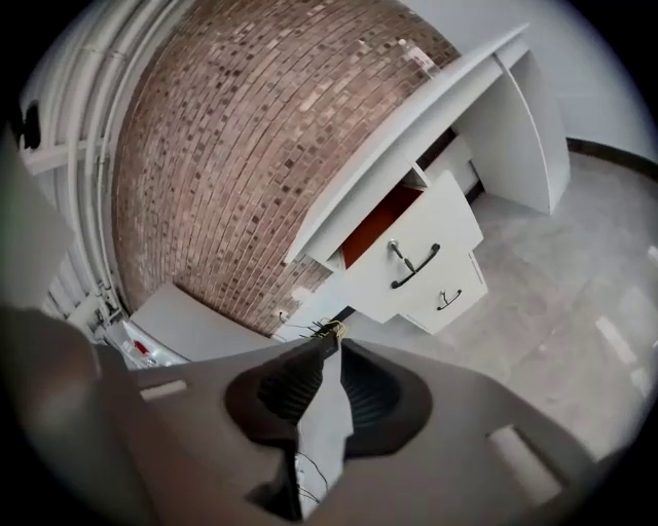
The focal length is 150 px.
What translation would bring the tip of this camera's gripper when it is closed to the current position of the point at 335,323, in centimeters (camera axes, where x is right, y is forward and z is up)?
(6.1, 117.9, -47.4)

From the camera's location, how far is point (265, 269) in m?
1.084

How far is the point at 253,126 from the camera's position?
630 millimetres

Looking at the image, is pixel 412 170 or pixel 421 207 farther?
pixel 412 170

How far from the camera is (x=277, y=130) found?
2.146ft

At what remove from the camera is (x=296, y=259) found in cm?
104.8

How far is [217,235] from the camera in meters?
0.937

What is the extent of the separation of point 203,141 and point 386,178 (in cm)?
107.2

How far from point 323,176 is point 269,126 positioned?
0.401m

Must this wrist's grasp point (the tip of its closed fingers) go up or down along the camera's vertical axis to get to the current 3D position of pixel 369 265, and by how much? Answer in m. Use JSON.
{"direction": "up", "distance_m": 0.046}

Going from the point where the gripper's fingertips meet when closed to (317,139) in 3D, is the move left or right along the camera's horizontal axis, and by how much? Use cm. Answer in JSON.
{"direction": "left", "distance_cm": 5.6}

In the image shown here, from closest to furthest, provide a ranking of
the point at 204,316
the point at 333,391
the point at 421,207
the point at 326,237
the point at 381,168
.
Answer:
the point at 421,207 < the point at 381,168 < the point at 326,237 < the point at 333,391 < the point at 204,316

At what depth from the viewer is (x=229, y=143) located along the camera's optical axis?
661 millimetres

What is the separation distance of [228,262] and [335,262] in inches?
38.84

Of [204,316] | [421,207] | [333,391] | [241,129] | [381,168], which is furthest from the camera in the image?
[204,316]

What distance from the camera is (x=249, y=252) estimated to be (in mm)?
1010

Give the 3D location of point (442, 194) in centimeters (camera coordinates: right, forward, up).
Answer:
(18.9, 21.5, 11.2)

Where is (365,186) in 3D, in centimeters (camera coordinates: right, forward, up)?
(7.8, 31.2, 16.3)

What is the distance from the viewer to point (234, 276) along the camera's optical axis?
3.640ft

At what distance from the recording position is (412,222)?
240mm

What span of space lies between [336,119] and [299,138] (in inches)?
8.48

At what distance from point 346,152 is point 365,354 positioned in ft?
2.975

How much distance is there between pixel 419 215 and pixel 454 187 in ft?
0.262

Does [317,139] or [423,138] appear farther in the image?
[317,139]

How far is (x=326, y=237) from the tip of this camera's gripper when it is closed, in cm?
28.9

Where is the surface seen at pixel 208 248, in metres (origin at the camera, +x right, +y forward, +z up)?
(-0.894, 0.979, 0.102)

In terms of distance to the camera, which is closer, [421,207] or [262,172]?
[421,207]
